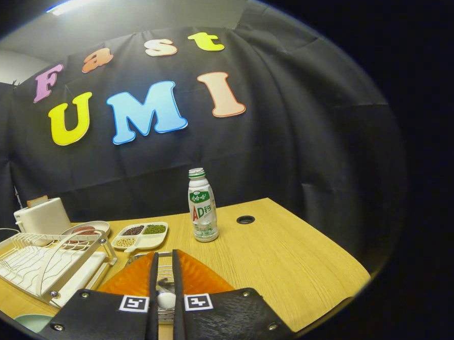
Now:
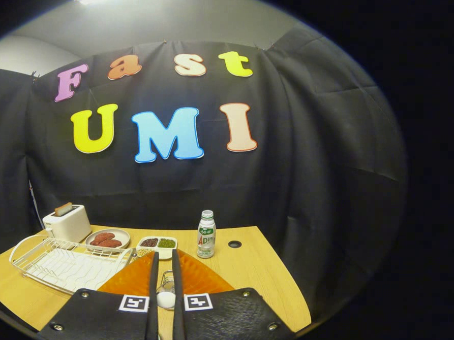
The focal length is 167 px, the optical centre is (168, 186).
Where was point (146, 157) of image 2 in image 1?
[125, 137]
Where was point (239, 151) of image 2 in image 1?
[226, 116]
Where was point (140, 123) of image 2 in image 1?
[115, 104]
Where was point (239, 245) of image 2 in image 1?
[251, 220]
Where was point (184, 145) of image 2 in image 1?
[164, 117]
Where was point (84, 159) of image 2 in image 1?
[63, 152]
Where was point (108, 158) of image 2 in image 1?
[87, 147]
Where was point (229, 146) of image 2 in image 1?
[214, 112]
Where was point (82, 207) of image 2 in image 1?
[57, 199]
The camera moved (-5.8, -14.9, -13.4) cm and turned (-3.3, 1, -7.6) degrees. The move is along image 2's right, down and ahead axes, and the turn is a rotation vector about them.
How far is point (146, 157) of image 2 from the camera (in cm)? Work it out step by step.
In image 1: (125, 137)
Lens distortion: too large to triangulate
Estimated depth ≈ 80.8 cm
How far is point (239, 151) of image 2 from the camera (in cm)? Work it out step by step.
In image 1: (226, 116)
Lens distortion: too large to triangulate
Estimated depth ≈ 75.8 cm
